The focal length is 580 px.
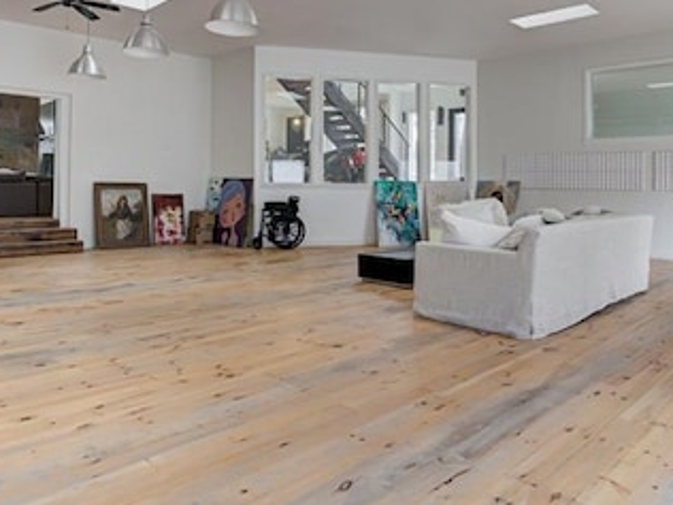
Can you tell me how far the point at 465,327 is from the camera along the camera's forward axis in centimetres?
419

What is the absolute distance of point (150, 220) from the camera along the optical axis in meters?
9.43

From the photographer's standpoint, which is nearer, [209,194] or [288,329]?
[288,329]

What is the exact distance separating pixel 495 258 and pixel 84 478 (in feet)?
9.34

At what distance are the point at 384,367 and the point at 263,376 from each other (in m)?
0.68

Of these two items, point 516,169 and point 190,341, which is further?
point 516,169

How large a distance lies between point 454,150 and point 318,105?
258 cm

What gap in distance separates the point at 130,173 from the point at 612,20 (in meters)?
7.38

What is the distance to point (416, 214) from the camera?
9537mm

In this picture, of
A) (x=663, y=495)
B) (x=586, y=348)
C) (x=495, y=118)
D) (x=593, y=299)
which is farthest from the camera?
(x=495, y=118)

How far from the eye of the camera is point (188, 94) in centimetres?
963

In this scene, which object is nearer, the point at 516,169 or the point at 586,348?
the point at 586,348

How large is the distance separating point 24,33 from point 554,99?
25.9 ft

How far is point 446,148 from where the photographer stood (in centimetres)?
995

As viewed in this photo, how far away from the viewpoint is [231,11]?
4.45 m

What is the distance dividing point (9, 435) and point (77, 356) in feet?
3.52

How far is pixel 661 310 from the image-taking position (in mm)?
4842

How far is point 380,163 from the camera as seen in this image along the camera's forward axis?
9.62 metres

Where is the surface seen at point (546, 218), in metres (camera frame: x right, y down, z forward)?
(1.65, -0.29, 4.49)

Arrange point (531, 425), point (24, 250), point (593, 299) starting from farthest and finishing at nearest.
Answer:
1. point (24, 250)
2. point (593, 299)
3. point (531, 425)

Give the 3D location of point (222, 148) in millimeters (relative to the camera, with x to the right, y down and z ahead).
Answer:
(-1911, -1807, 9682)

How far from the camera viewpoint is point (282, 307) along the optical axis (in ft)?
15.9

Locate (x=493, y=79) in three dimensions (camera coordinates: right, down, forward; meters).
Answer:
(2.69, -2.97, 9.56)
